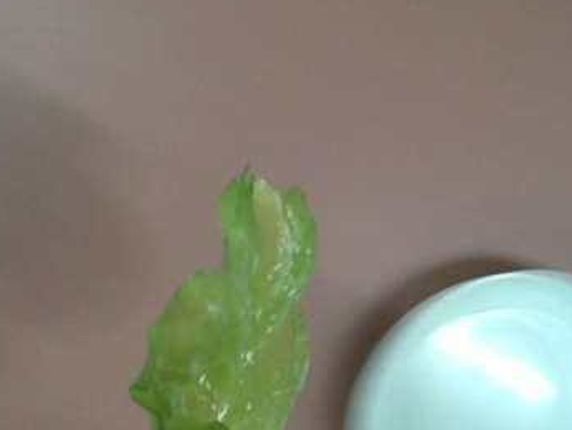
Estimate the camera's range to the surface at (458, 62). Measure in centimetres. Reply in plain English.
The surface at (458, 62) sits about 39.8 cm away.
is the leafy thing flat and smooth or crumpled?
crumpled and ruffled
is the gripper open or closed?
can't tell, it's not in view
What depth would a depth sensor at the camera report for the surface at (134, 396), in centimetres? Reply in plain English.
It's about 15.7 cm away.
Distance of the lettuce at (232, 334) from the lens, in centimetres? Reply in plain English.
Somewhere near 15.7 cm.
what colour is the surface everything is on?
it's a dull pinkish brown.
